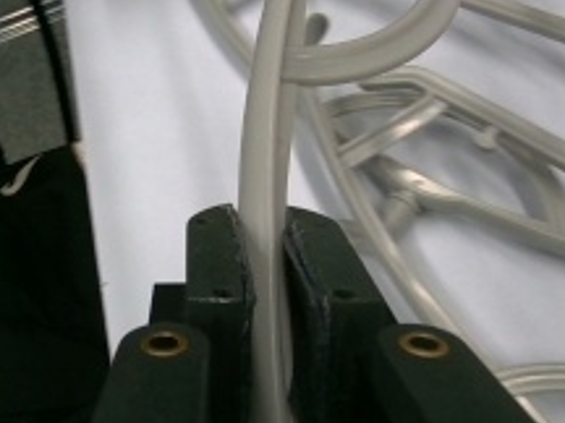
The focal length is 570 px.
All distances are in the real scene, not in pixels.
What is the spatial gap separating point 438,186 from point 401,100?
1.75 inches

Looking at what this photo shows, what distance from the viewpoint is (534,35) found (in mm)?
290

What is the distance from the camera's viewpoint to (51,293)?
0.350 m

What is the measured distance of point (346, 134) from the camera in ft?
0.886

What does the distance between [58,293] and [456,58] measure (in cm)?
26.7

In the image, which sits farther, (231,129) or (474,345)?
(231,129)

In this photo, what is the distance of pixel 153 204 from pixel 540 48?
19.8 centimetres

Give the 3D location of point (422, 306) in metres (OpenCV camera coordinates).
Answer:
(0.053, 0.037, 0.227)

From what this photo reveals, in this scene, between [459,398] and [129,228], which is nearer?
[459,398]

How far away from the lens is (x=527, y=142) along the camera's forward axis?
0.764ft

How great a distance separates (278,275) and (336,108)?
0.655ft

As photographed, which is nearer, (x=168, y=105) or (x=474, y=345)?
(x=474, y=345)

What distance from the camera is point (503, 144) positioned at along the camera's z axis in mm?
248

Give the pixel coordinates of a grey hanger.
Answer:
(270, 142)

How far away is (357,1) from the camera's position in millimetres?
317

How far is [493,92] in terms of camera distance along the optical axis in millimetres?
277

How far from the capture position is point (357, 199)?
243 millimetres

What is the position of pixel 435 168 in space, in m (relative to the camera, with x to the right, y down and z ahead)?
(0.066, -0.019, 0.262)
